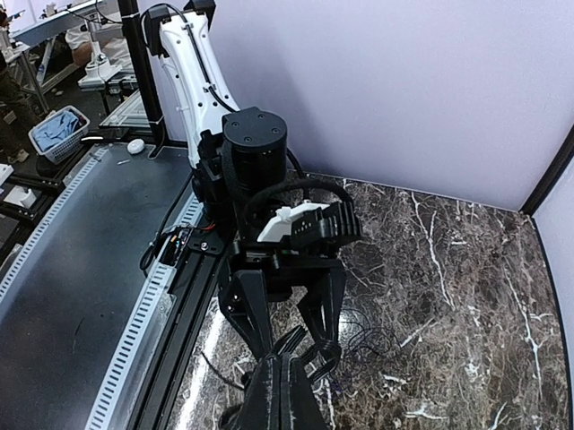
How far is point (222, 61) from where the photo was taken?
0.577 m

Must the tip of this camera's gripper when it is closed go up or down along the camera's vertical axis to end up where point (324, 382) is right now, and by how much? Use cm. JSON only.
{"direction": "down", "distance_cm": 19.5}

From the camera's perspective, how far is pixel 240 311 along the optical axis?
25.4 centimetres

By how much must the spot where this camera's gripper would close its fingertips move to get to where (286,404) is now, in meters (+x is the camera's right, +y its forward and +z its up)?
(0.002, -0.026, 0.004)

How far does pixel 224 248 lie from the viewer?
0.561 metres

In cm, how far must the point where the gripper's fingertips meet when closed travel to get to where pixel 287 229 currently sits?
16.1

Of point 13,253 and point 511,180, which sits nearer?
point 13,253

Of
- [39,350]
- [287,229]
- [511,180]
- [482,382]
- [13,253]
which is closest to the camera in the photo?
[287,229]

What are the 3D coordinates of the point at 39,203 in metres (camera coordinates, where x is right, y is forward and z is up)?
(-0.633, 0.642, 0.031)

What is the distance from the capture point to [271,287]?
0.277 meters

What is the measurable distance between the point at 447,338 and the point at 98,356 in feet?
1.923

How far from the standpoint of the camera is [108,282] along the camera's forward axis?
0.506 m

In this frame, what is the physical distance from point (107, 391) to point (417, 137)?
76.7cm

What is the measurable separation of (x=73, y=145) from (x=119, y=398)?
1092mm

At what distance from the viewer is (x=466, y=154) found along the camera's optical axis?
608 millimetres

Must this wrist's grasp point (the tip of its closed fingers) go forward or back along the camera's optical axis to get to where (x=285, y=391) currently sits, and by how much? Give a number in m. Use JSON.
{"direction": "back", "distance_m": 0.020}

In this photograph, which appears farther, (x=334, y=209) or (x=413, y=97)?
(x=413, y=97)

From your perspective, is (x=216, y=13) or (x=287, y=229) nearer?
(x=287, y=229)

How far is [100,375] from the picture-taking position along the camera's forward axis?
1.289 feet

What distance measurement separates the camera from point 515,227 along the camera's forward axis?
58.7 centimetres

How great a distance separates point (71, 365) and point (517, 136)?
100.1 centimetres

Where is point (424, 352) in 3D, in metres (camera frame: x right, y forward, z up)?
(0.237, 0.426, -0.222)

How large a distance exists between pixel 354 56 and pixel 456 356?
564 millimetres

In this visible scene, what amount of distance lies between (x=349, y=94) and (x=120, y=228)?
54.8cm

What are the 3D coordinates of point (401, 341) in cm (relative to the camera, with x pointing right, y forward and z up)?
(19.8, 44.2, -20.4)

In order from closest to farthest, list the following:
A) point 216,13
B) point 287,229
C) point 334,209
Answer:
point 334,209
point 287,229
point 216,13

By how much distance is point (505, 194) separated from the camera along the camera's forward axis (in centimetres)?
65.7
